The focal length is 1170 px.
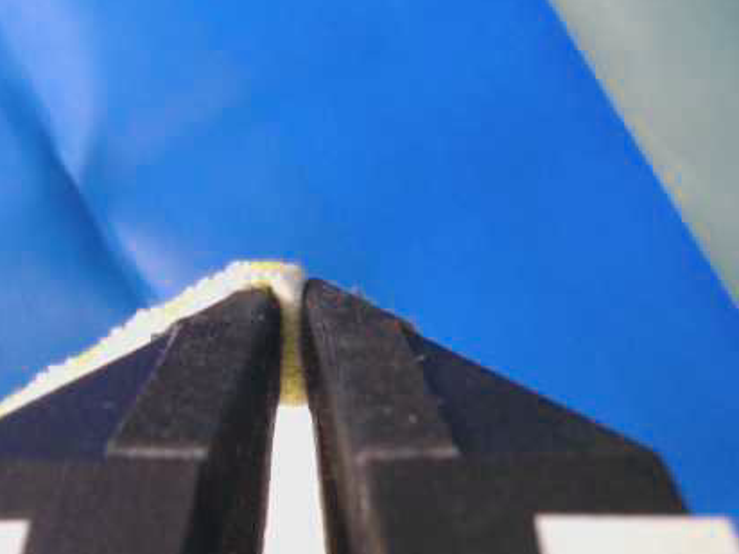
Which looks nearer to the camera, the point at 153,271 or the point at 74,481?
the point at 74,481

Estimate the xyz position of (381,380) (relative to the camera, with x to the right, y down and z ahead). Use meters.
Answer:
(0.001, 0.009, 0.106)

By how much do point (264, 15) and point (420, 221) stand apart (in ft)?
0.214

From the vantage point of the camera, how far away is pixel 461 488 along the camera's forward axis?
0.082 metres

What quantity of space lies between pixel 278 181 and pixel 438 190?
0.039 meters

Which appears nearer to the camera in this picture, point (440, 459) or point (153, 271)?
point (440, 459)

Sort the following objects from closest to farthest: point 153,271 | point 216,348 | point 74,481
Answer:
point 74,481 < point 216,348 < point 153,271

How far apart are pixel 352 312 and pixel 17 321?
0.513 ft

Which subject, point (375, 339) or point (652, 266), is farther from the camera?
point (652, 266)

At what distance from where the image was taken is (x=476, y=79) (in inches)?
11.56

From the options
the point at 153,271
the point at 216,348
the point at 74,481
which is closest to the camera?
the point at 74,481

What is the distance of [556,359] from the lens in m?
0.281

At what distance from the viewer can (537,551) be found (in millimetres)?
76

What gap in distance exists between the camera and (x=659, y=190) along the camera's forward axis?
11.60 inches

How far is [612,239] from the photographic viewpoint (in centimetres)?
28.9

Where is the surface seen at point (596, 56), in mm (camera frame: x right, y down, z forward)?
(57, -56, 299)

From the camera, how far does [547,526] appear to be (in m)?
0.079

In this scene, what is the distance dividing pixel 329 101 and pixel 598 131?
6.8cm

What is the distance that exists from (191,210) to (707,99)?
0.436 ft

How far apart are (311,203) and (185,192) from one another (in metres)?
0.030

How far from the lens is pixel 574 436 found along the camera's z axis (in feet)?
0.302

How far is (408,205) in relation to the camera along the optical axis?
0.934 feet

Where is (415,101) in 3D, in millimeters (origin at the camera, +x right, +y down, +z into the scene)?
(11, -44, 290)
